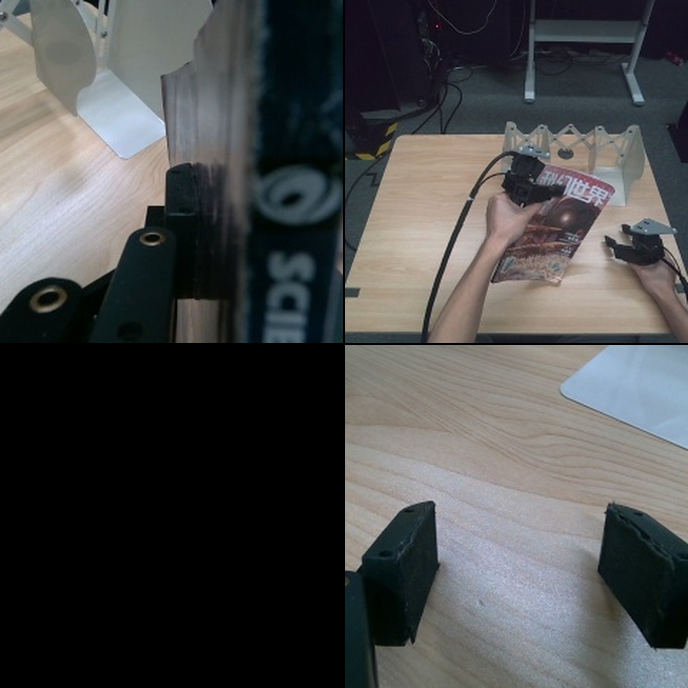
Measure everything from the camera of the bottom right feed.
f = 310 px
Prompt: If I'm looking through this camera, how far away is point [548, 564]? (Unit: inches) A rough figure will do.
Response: Roughly 4 inches.

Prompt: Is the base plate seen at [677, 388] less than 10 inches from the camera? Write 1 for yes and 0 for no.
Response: 1

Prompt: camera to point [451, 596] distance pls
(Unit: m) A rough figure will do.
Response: Roughly 0.10 meters.

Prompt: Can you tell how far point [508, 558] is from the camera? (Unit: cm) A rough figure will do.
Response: Roughly 11 centimeters.

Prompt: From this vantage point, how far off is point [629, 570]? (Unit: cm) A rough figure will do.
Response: Roughly 8 centimeters.

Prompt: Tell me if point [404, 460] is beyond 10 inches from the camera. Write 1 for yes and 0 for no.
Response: 0

